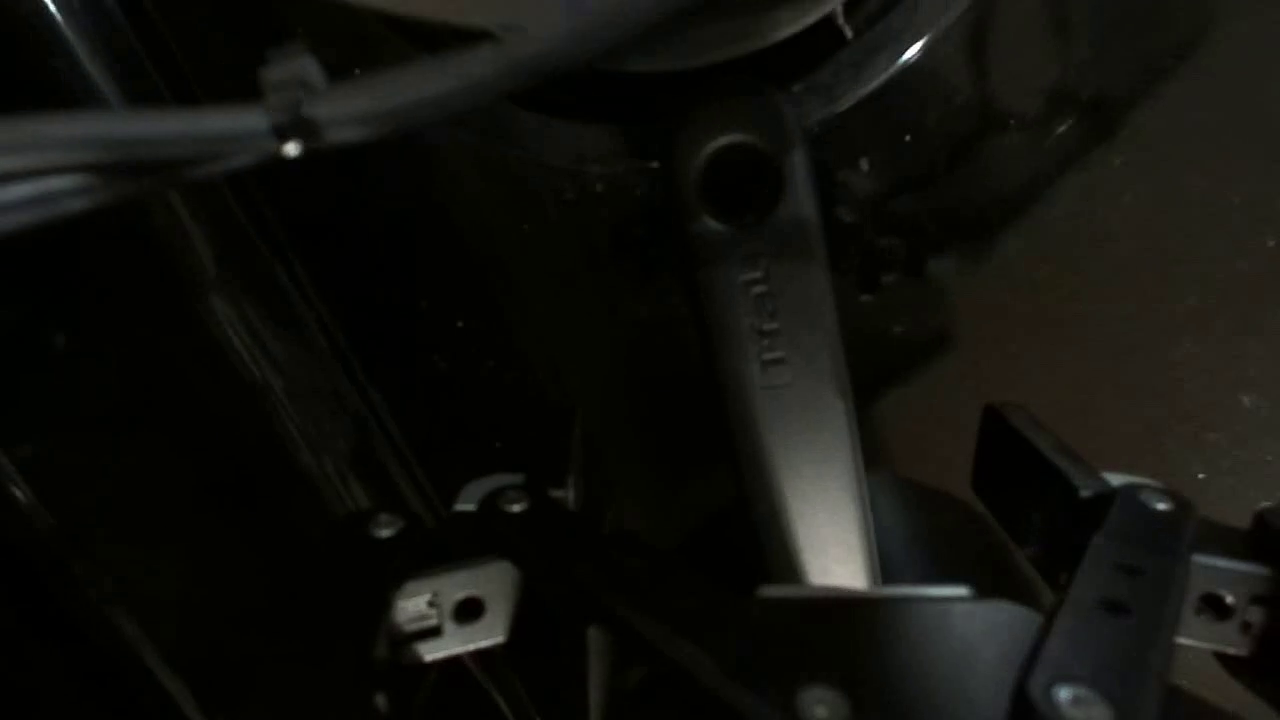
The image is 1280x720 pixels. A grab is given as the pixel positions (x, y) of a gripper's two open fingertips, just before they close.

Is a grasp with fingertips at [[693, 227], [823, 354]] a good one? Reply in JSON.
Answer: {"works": false, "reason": "too_narrow"}

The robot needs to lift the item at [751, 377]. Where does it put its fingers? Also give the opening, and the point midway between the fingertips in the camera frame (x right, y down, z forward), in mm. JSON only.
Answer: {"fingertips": [[664, 344], [874, 302]], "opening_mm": 52, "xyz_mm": [30, -9, 181]}

